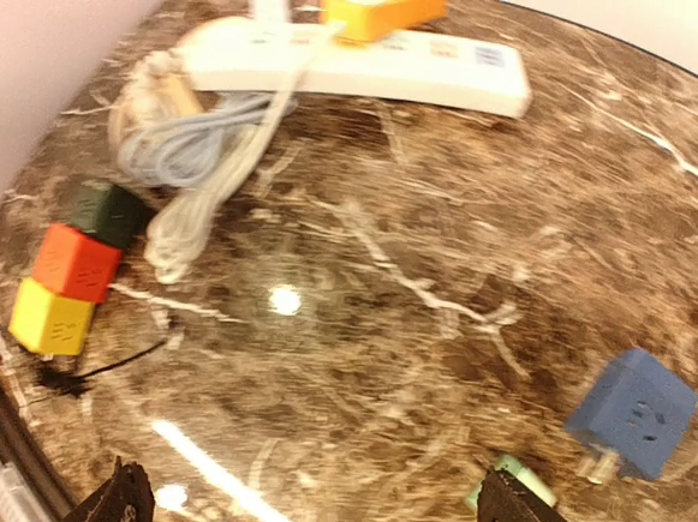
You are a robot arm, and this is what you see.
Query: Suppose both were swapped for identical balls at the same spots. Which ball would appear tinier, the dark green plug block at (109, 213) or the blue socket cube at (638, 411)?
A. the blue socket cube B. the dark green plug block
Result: B. the dark green plug block
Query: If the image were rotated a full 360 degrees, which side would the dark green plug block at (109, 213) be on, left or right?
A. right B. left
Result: B. left
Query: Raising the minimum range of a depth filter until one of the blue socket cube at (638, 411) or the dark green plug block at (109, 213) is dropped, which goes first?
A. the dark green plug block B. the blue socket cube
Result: B. the blue socket cube
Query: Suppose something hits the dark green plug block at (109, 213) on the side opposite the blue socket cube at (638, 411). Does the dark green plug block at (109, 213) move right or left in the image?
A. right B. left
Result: A. right
